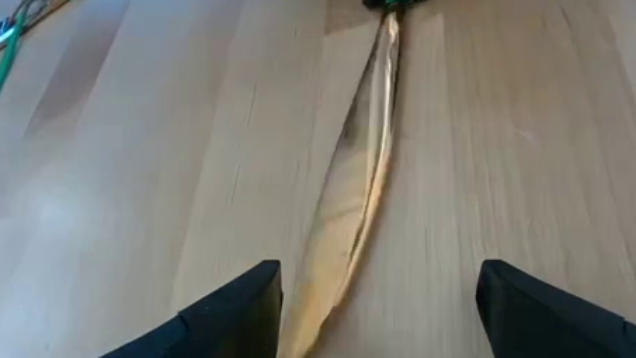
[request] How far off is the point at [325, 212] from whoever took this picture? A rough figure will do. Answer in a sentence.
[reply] The depth is 13 centimetres.
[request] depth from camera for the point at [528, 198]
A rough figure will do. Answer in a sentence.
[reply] It's 12 centimetres away.
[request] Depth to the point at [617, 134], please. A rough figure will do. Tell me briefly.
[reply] Around 12 centimetres.
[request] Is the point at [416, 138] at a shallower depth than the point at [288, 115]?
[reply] yes
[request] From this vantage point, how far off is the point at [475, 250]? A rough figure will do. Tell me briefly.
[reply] Depth: 11 centimetres.
